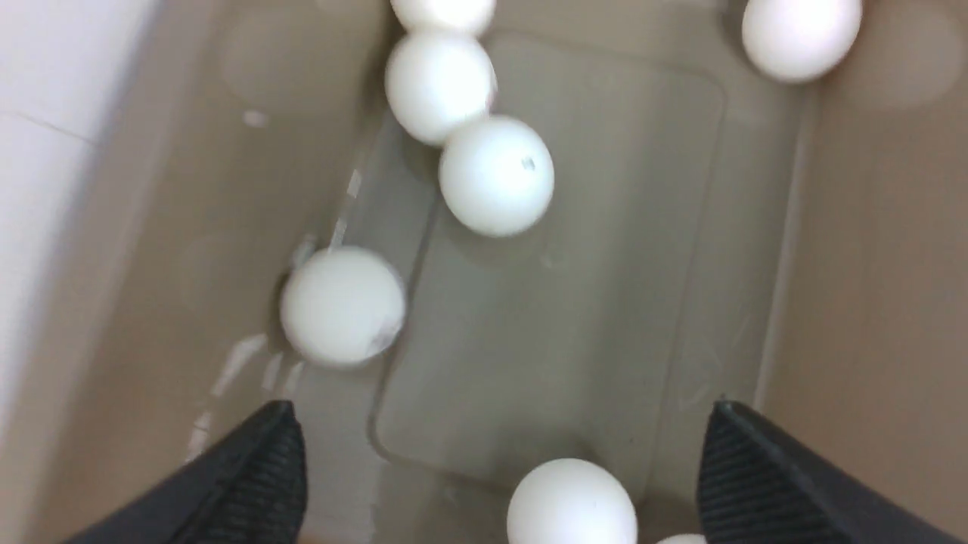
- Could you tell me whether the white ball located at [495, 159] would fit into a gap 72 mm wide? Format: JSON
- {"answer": true}
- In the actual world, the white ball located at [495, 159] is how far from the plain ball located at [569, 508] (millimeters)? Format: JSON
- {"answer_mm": 116}
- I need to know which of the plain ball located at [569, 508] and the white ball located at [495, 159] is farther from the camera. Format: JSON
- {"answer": "white ball"}
